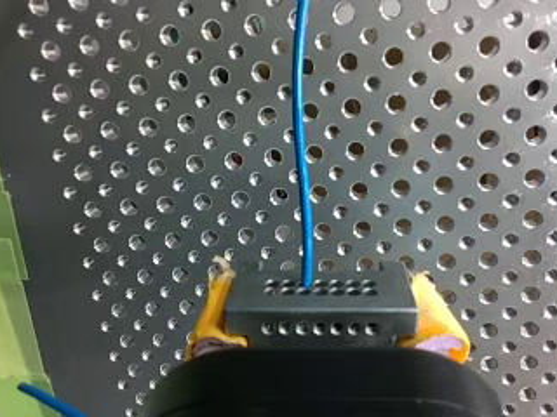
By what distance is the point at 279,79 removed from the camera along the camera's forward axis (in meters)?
0.244

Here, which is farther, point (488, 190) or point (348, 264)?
point (348, 264)

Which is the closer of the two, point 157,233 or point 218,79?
point 218,79

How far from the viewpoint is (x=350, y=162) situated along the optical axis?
250 millimetres

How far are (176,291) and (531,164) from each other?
192mm

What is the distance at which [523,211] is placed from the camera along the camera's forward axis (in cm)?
24.2

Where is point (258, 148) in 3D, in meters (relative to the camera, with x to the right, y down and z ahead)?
(-0.010, -0.029, 0.256)

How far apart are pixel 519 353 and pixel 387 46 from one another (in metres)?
0.170

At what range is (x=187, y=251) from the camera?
0.281 metres

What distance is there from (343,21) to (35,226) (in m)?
0.194

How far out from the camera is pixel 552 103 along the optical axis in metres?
0.225

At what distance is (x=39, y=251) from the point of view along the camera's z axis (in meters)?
0.298

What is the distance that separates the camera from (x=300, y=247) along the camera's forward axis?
26.9cm

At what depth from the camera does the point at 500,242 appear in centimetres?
24.9

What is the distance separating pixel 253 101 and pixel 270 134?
1.7cm

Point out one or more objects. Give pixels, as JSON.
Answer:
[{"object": "blue cable", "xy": [301, 157]}, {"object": "connector", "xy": [321, 292]}]

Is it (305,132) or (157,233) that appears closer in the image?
(305,132)

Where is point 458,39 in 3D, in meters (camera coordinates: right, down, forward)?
(0.078, -0.073, 0.224)
